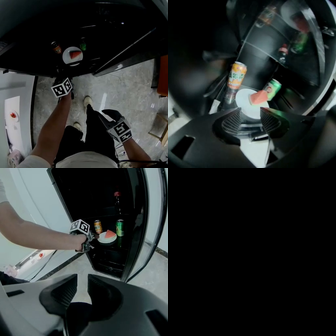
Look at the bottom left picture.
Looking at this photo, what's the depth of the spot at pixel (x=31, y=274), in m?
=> about 0.823 meters
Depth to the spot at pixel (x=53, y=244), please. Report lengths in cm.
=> about 21.5 centimeters
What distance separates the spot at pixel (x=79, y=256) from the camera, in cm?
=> about 109.9 centimeters
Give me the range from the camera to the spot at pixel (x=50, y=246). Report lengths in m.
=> about 0.212 meters
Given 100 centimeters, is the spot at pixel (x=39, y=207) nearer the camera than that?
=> yep
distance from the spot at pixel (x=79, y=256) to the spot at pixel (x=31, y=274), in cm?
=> about 89.2 centimeters
